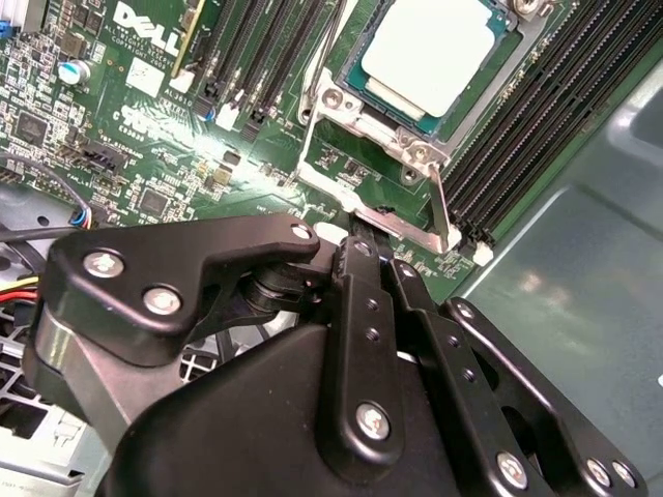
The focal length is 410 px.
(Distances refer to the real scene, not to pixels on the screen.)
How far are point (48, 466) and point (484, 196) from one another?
227 mm

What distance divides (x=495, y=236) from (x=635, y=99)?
8.4 cm

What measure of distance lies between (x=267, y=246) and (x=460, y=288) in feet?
0.52

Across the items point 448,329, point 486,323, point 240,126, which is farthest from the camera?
point 240,126

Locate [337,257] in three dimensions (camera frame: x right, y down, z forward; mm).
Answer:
(2, 3, 119)

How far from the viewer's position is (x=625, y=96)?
0.595ft

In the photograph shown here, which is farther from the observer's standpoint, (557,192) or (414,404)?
(557,192)

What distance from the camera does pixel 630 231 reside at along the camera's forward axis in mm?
154

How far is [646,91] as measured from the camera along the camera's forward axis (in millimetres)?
178

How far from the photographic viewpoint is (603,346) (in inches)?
5.67

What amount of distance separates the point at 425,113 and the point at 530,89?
0.05 m

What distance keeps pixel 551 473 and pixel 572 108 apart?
158 mm

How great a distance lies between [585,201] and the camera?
17.9 cm

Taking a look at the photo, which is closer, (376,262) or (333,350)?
(333,350)

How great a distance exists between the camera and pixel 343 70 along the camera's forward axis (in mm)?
169

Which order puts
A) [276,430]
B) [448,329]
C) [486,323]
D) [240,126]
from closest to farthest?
[276,430]
[448,329]
[486,323]
[240,126]

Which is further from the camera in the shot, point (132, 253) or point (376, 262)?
point (376, 262)

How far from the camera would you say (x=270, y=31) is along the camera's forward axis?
0.16 meters

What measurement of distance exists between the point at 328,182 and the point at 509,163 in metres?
0.09

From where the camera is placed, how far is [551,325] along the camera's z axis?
6.59 inches

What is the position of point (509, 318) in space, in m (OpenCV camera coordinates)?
(0.084, 0.034, 0.190)

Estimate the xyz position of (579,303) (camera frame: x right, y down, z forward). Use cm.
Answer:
(9.9, 2.3, 16.0)

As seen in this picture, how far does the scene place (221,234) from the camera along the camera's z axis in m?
0.09
